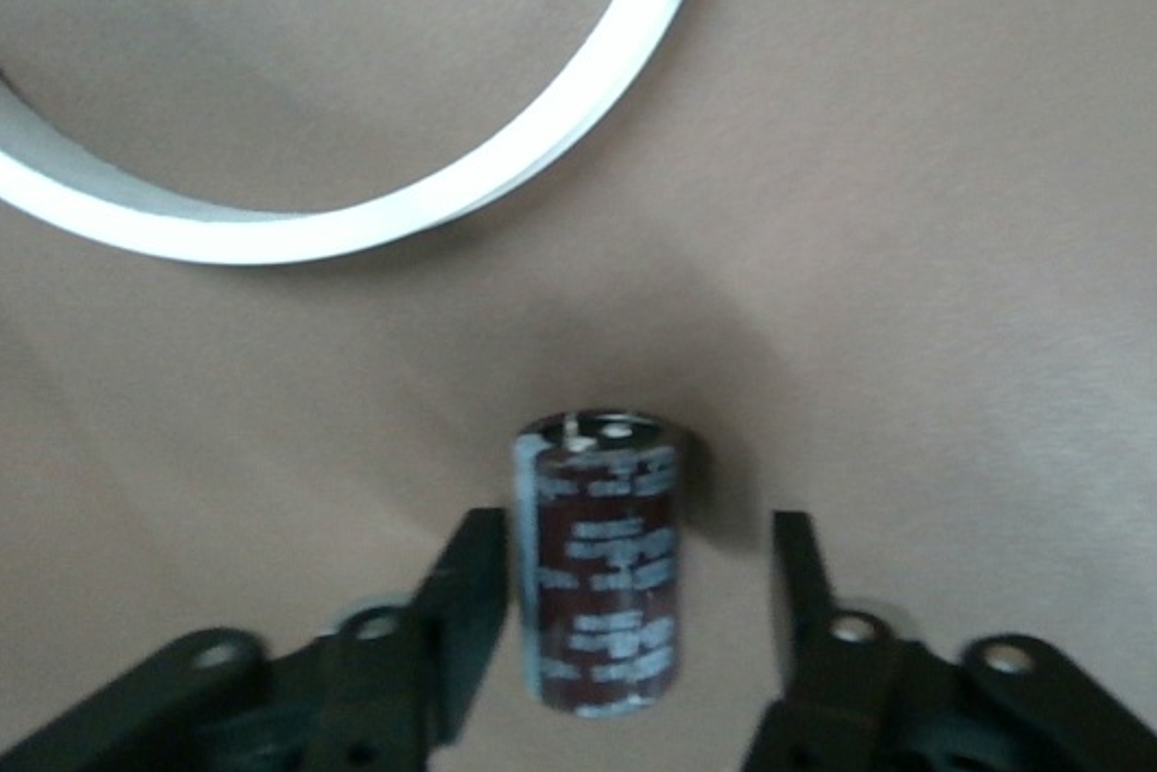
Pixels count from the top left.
The object referred to as the dark brown capacitor @ x=602, y=572 is roughly 5.1 centimetres long.
The dark brown capacitor @ x=602, y=572 is roughly 2.8 centimetres across.
From the viewpoint of this photo, the dark brown capacitor @ x=602, y=572 is 14.1 centimetres away.
